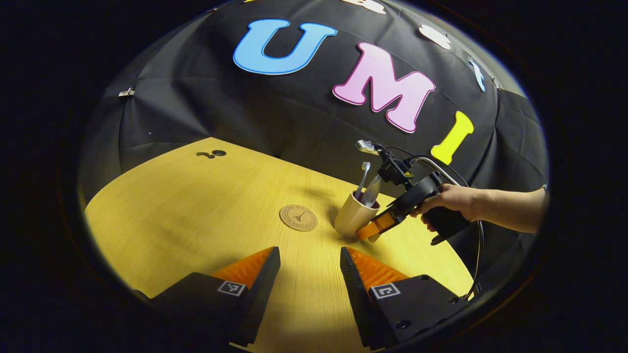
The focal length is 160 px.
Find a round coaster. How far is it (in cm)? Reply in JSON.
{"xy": [297, 216], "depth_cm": 32.4}
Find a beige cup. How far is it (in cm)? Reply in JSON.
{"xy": [354, 216], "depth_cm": 30.3}
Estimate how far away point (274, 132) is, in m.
0.534
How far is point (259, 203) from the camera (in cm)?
32.0
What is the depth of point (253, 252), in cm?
19.9
